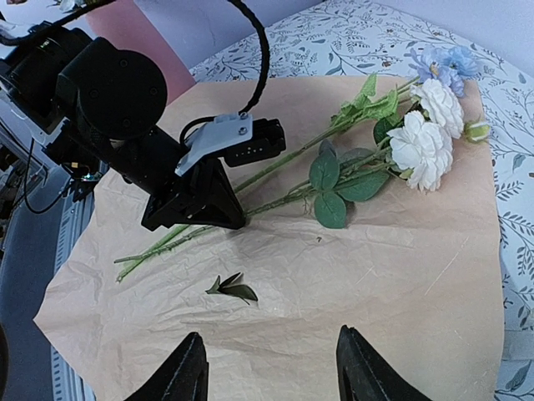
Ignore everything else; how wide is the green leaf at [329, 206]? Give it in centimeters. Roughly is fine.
3cm

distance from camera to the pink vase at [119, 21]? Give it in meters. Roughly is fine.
0.39m

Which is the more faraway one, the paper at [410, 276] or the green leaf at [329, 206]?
the green leaf

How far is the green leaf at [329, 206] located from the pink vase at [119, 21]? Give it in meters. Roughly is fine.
0.47m

